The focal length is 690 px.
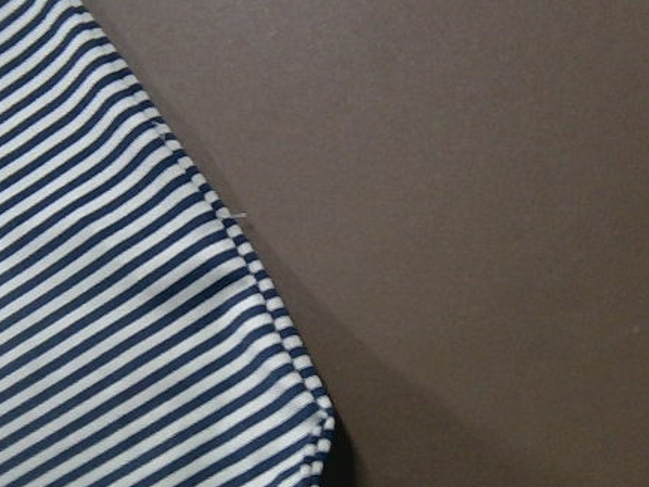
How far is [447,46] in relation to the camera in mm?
197

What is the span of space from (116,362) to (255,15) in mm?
110

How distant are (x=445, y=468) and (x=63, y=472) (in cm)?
10.9

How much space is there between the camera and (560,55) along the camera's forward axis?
193 millimetres

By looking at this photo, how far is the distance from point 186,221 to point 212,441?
0.207 ft

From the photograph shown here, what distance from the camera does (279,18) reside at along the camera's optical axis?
0.20 metres

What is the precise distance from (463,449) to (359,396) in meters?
0.03

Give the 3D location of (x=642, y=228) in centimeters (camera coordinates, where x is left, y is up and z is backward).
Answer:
(-8.4, 0.4, -18.6)

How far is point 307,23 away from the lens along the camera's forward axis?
0.666 ft

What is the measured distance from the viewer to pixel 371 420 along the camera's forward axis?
0.622ft

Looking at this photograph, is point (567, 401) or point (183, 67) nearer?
point (567, 401)

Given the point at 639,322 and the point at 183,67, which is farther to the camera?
the point at 183,67

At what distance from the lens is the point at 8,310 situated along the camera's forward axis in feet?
0.67

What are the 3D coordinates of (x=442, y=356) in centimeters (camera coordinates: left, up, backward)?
(-3.2, -3.1, -18.9)

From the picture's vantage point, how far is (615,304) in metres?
0.18

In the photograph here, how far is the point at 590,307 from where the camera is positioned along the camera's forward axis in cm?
18.5

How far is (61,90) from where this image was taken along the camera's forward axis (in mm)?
209

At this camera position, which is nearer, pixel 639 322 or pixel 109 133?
pixel 639 322

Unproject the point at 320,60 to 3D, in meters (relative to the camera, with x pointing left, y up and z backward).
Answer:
(0.001, 0.053, -0.201)

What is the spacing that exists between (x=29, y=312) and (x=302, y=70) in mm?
109

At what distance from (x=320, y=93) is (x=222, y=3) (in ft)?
0.14
